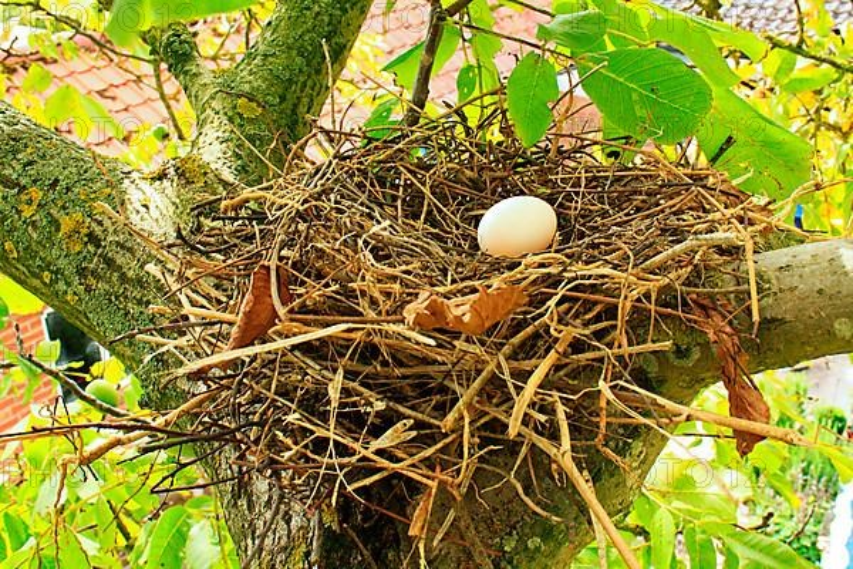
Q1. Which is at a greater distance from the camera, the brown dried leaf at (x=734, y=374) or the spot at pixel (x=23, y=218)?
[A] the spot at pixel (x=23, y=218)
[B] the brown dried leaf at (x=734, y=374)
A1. [A]

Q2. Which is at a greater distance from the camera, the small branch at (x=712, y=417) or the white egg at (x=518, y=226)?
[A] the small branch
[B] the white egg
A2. [B]

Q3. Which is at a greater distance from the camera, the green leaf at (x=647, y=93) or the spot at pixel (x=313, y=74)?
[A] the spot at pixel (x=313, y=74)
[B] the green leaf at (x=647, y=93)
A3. [A]

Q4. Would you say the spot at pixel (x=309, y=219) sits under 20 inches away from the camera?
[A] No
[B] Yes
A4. [A]

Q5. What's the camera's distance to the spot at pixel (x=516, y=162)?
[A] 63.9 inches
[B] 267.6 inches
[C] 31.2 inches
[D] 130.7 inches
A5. [C]

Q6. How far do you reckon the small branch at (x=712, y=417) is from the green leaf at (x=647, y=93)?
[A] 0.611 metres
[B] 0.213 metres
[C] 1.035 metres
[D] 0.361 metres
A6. [B]

